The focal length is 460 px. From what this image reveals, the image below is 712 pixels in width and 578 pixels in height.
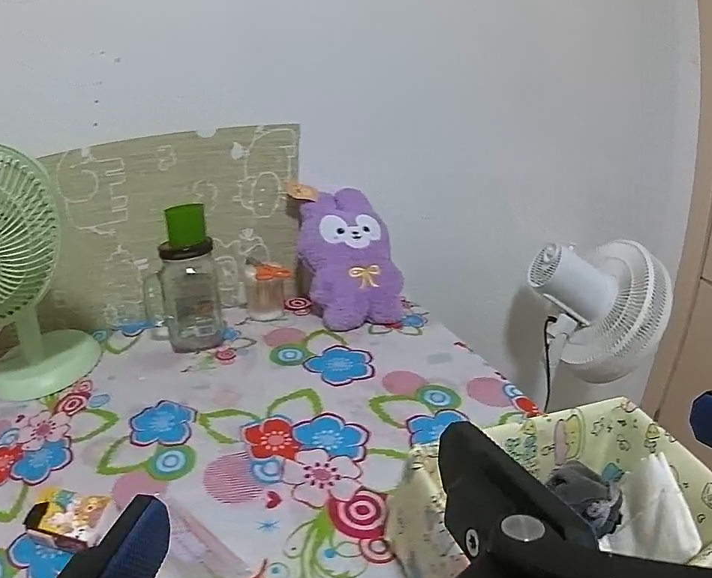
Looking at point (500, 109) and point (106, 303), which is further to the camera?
point (500, 109)

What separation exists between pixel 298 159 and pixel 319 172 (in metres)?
0.040

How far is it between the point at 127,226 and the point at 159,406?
0.307 metres

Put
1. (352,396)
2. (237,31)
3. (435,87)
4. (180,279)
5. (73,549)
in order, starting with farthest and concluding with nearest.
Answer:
(435,87) → (237,31) → (180,279) → (352,396) → (73,549)

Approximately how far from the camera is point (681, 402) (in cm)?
106.2

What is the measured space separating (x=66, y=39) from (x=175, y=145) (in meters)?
0.249

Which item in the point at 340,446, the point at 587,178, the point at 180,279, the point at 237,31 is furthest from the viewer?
the point at 587,178

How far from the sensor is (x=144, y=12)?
531 mm

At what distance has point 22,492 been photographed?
0.315m

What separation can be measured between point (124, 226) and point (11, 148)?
27.2 centimetres

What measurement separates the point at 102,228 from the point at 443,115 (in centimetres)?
57.7

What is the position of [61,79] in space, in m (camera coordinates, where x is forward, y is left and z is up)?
(0.517, 0.407, 0.323)

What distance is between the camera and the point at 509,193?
0.850m

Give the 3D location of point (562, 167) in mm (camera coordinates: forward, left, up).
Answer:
(875, -424, 267)

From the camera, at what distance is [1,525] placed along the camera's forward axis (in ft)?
0.897

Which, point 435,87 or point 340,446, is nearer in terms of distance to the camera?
point 340,446

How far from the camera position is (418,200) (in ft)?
2.585

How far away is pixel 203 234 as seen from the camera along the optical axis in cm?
55.5

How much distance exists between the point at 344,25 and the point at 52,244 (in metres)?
0.523

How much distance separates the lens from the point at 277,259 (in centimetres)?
73.3

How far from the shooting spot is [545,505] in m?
0.068

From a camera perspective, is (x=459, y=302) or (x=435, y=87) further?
(x=459, y=302)

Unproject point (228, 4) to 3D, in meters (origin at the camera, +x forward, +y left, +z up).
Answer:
(0.573, 0.178, 0.432)
